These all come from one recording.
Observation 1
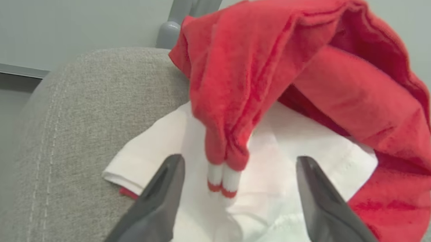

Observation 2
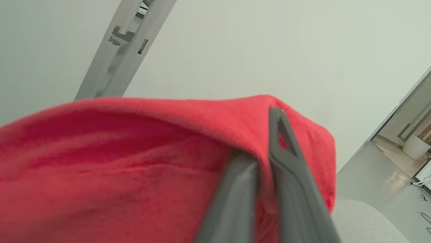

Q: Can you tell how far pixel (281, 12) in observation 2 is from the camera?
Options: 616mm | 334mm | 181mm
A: 616mm
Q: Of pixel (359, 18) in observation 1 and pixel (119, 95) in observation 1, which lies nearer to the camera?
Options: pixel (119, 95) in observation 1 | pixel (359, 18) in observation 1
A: pixel (359, 18) in observation 1
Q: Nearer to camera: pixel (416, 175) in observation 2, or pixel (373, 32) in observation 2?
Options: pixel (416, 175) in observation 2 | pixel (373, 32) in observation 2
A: pixel (373, 32) in observation 2
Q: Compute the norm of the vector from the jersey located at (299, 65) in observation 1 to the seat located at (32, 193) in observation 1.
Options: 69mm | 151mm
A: 151mm
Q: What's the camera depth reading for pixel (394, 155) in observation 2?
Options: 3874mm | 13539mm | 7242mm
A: 3874mm
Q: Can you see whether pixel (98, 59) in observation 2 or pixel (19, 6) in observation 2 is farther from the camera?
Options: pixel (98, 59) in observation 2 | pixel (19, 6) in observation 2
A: pixel (98, 59) in observation 2
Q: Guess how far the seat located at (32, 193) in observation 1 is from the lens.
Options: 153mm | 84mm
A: 153mm
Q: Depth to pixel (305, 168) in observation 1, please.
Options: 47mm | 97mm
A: 97mm
